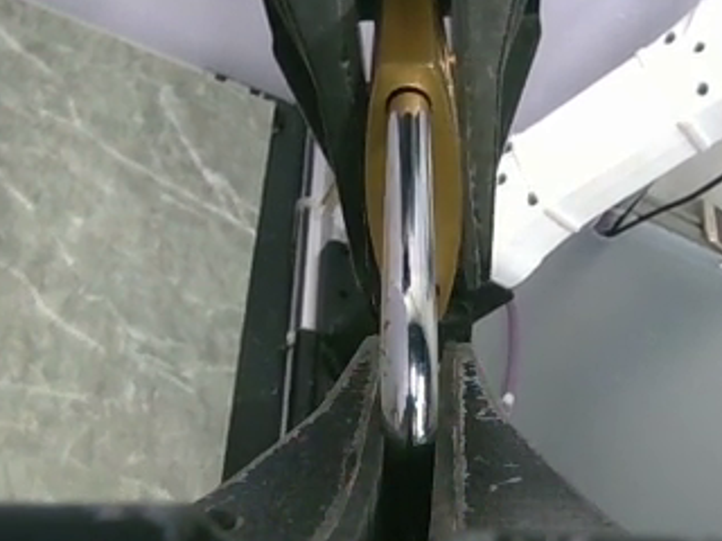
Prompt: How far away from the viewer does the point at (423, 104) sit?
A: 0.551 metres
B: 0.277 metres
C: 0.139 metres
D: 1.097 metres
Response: C

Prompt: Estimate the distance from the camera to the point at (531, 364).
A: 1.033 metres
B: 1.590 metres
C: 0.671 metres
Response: C

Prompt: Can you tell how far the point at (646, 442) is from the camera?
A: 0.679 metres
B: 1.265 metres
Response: A

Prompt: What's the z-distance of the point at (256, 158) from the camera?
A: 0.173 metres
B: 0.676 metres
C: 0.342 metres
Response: B

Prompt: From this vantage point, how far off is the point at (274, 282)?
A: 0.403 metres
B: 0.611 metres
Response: B

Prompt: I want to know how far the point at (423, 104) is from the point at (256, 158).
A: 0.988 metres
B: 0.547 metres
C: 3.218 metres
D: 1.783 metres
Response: B

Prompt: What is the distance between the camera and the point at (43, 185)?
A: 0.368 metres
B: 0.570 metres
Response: B

